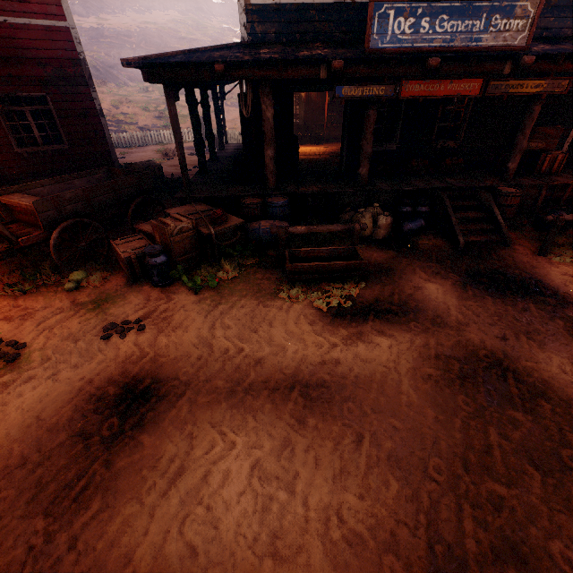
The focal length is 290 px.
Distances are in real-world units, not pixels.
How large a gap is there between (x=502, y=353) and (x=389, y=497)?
2.77 m

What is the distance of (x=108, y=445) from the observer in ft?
10.3

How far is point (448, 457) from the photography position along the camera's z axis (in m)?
2.96

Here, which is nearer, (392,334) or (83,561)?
(83,561)

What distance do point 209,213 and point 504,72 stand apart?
718cm

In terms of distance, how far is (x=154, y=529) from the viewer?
2.50m

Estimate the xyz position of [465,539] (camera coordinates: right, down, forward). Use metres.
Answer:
(1.50, 2.13, 2.41)

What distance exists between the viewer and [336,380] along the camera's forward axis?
3.77 metres

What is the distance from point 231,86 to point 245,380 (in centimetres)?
4186

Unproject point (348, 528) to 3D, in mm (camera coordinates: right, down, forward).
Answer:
(540, 2102, 2486)

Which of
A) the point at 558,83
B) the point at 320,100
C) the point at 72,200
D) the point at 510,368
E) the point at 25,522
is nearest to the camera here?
the point at 25,522

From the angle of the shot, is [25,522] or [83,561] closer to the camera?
[83,561]

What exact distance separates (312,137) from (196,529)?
15.6 metres

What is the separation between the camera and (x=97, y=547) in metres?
2.41

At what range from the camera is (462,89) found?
21.2 ft

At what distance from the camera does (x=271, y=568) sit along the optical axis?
228 centimetres

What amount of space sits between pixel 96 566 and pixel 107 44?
2064 inches

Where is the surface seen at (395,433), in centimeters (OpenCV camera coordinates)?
(120, 163, 317)

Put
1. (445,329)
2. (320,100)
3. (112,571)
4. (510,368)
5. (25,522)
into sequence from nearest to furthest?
(112,571) < (25,522) < (510,368) < (445,329) < (320,100)

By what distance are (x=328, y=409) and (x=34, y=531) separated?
2.94 m

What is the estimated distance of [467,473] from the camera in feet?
9.27

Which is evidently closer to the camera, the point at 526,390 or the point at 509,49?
the point at 526,390

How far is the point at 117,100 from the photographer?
1096 inches
